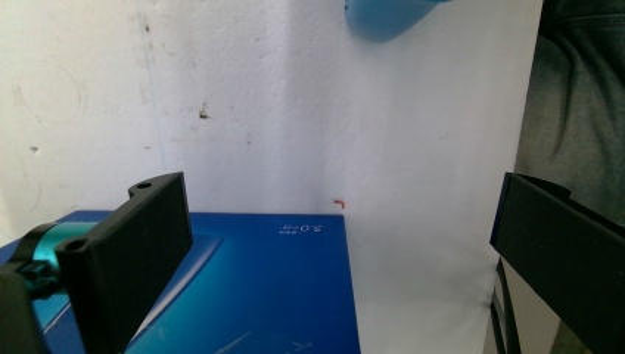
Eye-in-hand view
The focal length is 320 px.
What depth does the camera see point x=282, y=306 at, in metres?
about 0.169 m
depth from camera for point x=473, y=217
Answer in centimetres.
about 27.5 cm
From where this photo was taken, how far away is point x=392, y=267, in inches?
about 11.5 in
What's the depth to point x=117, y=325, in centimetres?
about 6.5 cm
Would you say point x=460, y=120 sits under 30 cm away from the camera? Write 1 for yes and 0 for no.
1
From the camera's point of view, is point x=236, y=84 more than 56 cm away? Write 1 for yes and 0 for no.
0
